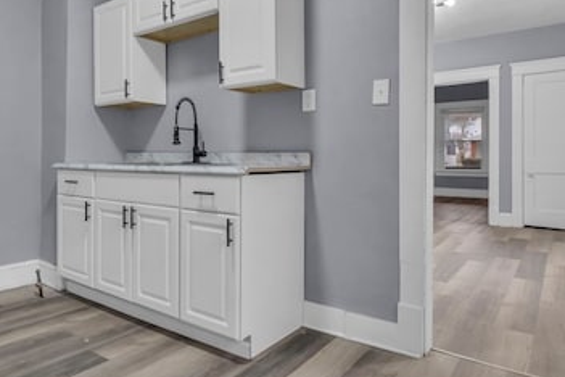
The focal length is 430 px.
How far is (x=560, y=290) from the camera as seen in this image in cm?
344

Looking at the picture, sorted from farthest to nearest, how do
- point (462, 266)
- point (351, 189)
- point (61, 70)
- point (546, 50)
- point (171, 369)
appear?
1. point (546, 50)
2. point (462, 266)
3. point (61, 70)
4. point (351, 189)
5. point (171, 369)

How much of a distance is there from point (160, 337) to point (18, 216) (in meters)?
1.52

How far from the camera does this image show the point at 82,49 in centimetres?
289

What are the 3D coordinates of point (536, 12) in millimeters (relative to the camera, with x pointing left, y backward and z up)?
(-2868, -5461, 2077)

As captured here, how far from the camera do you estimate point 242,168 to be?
1.93m

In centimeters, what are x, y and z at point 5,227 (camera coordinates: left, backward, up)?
(197, -280, -29)

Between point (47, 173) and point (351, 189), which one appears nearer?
point (351, 189)

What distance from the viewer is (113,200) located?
2.42 metres

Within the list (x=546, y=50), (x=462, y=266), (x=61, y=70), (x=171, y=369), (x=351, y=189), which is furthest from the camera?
(x=546, y=50)

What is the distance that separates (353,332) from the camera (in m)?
2.35

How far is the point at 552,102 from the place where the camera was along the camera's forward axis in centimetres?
602

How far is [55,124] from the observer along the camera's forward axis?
2.90 meters

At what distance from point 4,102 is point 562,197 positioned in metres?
6.32

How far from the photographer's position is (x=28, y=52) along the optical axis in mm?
2858

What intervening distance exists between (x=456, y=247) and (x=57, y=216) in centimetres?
387

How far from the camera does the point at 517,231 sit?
604 cm

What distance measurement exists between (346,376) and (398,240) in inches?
25.9

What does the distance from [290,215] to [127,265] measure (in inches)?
37.7

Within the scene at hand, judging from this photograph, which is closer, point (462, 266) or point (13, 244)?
point (13, 244)

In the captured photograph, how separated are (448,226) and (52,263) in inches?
198

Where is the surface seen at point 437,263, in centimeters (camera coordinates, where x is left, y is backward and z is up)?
(-127, -408, -62)

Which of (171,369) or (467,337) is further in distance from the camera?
(467,337)
